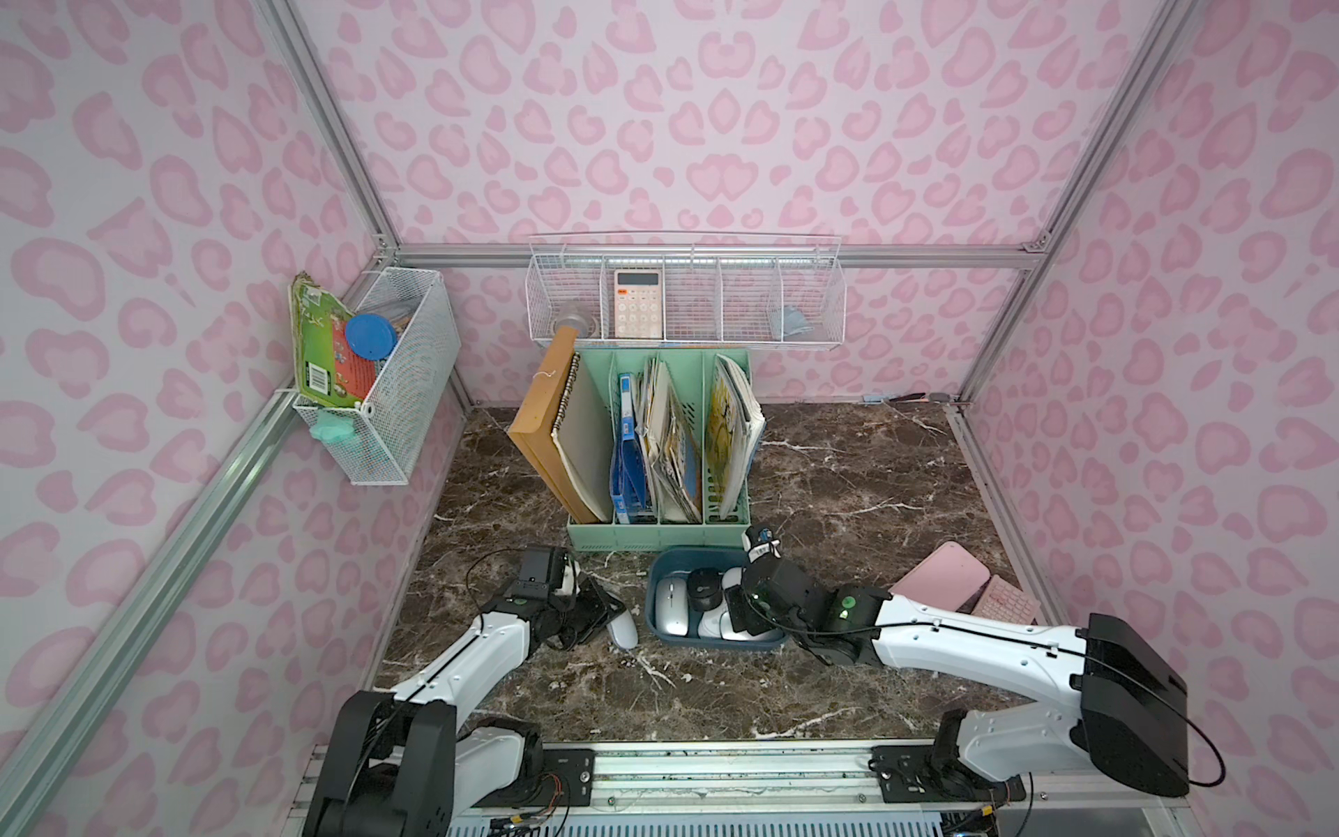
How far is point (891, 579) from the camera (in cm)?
94.7
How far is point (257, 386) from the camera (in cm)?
68.7
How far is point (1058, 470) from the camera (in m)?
0.97
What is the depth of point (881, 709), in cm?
80.6
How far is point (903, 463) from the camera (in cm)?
111.6
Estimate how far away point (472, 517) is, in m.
1.04
